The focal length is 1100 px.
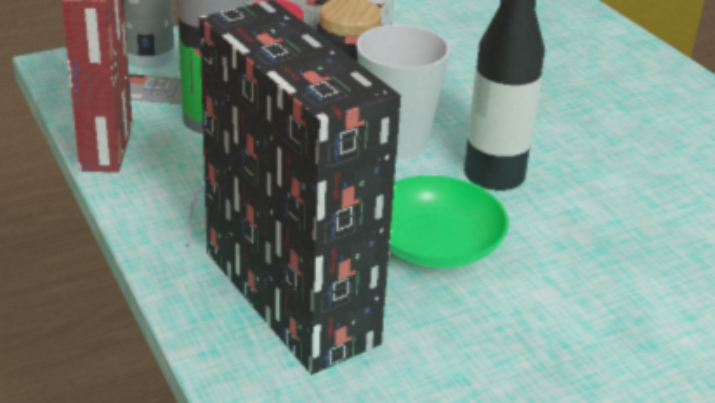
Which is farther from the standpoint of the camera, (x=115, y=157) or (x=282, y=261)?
(x=115, y=157)

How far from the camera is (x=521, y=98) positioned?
996 mm

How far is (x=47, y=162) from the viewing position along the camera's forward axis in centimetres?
261.1

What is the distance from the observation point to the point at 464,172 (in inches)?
42.34

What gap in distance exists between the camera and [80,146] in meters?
1.029

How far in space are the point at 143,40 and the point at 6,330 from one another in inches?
44.66

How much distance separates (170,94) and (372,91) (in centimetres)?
47.5

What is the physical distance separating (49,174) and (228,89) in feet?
6.116

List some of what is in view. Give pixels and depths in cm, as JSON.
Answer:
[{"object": "bowl", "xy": [445, 221], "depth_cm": 100.5}, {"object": "box", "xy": [98, 65], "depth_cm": 97.8}, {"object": "cup", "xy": [408, 82], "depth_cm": 102.6}, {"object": "bottle", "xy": [507, 79], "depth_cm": 98.3}]

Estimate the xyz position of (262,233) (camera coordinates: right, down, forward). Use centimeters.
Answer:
(-7.2, 2.4, 84.1)

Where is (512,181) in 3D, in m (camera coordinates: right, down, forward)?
(0.147, -0.019, 1.052)

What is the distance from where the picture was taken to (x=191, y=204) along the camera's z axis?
1.008 meters

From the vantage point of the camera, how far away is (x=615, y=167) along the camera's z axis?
1096 mm

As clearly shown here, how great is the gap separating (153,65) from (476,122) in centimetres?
39.2

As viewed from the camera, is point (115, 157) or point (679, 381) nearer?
point (679, 381)

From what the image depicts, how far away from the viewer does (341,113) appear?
0.719 m

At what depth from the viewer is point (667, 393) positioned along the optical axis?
2.793 ft
